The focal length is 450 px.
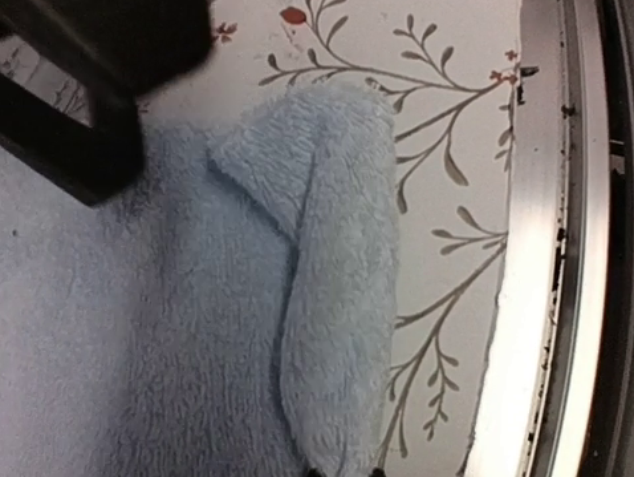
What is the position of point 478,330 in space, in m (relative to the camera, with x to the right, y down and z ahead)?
(0.039, 0.022, 0.104)

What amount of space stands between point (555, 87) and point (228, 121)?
0.102 meters

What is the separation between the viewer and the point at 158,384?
114 millimetres

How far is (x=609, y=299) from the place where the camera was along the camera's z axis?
0.112 metres

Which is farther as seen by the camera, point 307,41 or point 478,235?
point 307,41

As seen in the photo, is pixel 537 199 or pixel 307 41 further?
pixel 307 41

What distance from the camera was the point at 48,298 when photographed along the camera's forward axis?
12.7 centimetres

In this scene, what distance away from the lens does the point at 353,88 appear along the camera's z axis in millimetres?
130

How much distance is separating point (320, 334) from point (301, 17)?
4.18 inches

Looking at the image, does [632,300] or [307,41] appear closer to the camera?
[632,300]

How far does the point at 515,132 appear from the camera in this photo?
0.384 feet

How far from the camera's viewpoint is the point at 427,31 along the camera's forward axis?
134 mm

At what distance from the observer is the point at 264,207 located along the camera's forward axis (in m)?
0.122

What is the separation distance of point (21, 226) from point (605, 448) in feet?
0.655

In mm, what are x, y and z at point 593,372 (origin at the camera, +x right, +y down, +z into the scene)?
(77, 37, 106)

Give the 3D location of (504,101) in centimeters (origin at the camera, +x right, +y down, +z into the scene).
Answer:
(5.5, -4.1, 12.2)

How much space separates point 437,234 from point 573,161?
0.054 meters

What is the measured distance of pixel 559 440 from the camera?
3.98 inches

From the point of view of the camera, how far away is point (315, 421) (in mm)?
99

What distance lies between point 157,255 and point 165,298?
13mm
